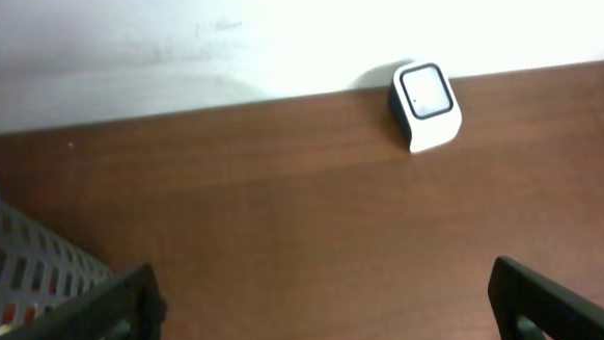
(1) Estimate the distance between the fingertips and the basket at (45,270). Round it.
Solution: 0.34 m in a straight line.
